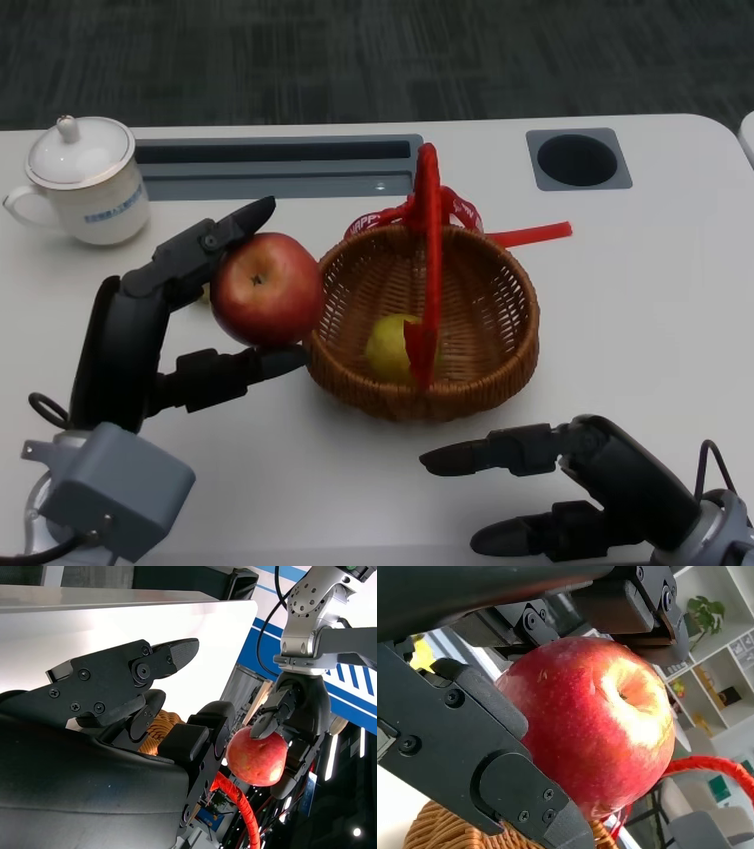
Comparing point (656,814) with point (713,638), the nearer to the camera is point (656,814).
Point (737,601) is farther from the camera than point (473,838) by 3.43 metres.
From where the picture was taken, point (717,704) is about 4.07 metres away.
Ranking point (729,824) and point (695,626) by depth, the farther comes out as point (695,626).
